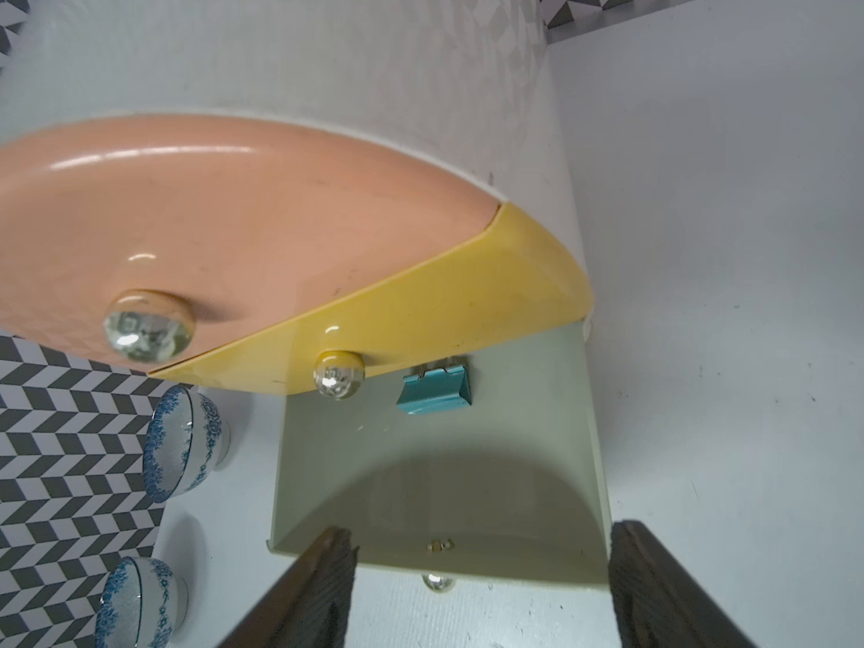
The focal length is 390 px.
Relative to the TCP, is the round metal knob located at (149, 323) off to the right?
No
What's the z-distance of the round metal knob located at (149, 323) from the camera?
4.0 in
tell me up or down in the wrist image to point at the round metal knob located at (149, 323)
Up
